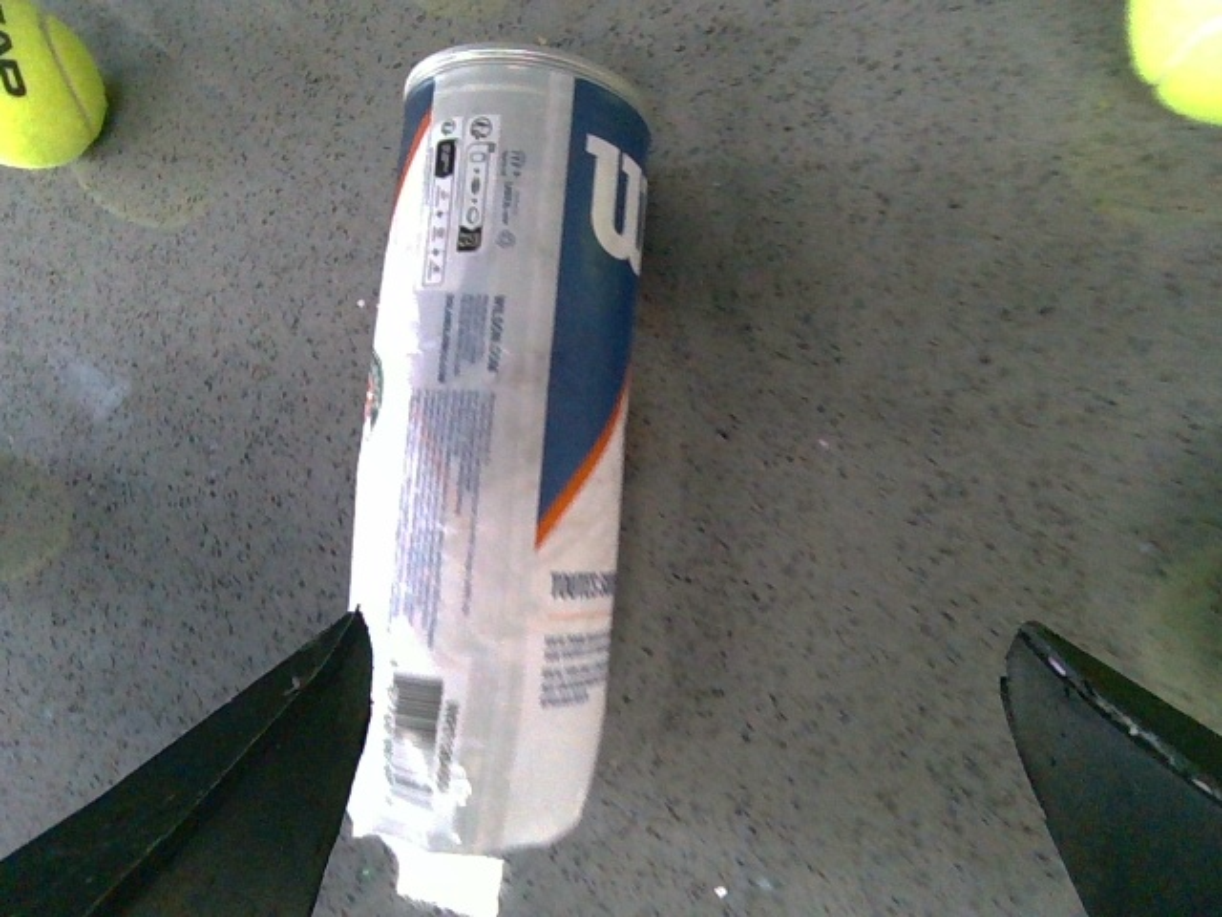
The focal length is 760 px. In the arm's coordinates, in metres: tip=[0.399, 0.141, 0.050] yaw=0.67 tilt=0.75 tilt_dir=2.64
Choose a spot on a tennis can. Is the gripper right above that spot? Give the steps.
Tennis can: at (501, 478)
Spot straight below the gripper: (788, 610)
Gap right in the image: about -0.061 m
Gap up in the image: about 0.031 m
Image right, in the arm's axes = (cos(yaw), sin(yaw)) = (cos(0.67), sin(0.67)) = (0.784, 0.621)
Image up, in the arm's axes = (-sin(yaw), cos(yaw)) = (-0.621, 0.784)
Move = gap right * image right + gap up * image up = -0.061 * (0.784, 0.621) + 0.031 * (-0.621, 0.784) = (-0.067, -0.014) m
Goal = tip + move = (0.399, 0.141) + (-0.067, -0.014) = (0.332, 0.127) m
Length of the move = sqrt((-0.067)^2 + (-0.014)^2) = 0.068 m
Lined up (within 0.02 m)? 0.068 >= 0.02, so no
